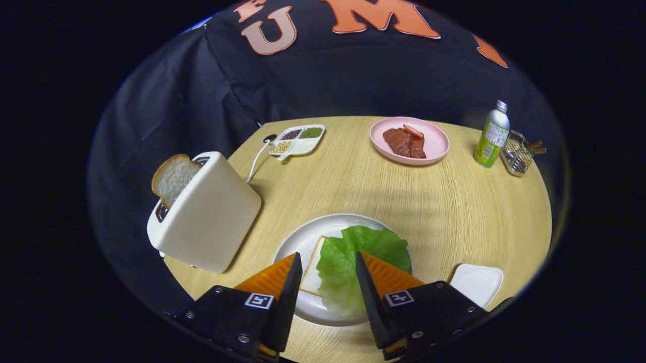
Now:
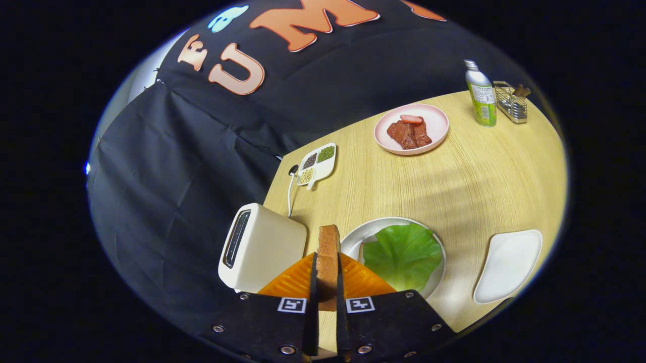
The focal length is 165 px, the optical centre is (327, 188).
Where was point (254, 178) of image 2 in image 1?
[225, 134]
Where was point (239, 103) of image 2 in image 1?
[251, 60]
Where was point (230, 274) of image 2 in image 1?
[158, 229]
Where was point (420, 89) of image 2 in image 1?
[432, 111]
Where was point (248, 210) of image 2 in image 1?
[206, 158]
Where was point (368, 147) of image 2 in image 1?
[357, 141]
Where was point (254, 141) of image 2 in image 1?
[243, 100]
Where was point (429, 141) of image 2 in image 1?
[423, 156]
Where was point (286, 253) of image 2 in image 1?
[229, 222]
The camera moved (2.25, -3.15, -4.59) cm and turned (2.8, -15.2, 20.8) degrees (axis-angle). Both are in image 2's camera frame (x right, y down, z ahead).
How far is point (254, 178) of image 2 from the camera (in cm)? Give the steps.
Same point in image 1: (225, 134)
Lens distortion: too large to triangulate
Depth ≈ 99.5 cm
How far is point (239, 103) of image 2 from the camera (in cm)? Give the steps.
Same point in image 1: (251, 60)
Lens distortion: too large to triangulate
Depth ≈ 67.6 cm
